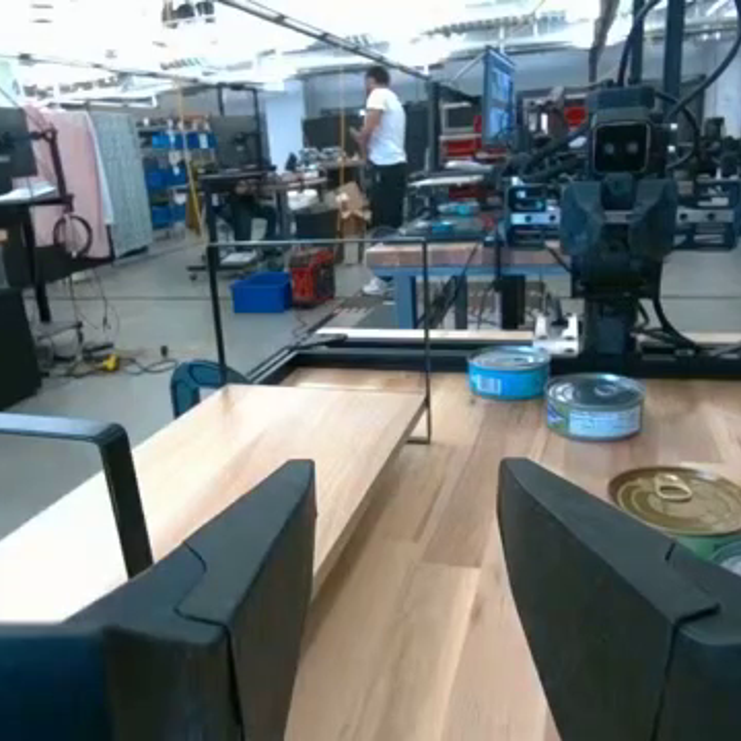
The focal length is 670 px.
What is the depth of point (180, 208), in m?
5.020
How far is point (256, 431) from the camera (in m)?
0.534
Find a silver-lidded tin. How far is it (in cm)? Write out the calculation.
Position in the image: (593, 400)
Opposite edges: (548, 406), (641, 406)
Apparent size = 641 − 548 = 93 px
Actual size ≈ 7.6 cm
Depth = focal length × actual size / apparent size = 670 × 7.6 / 93 = 54.8 cm
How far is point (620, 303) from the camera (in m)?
0.699
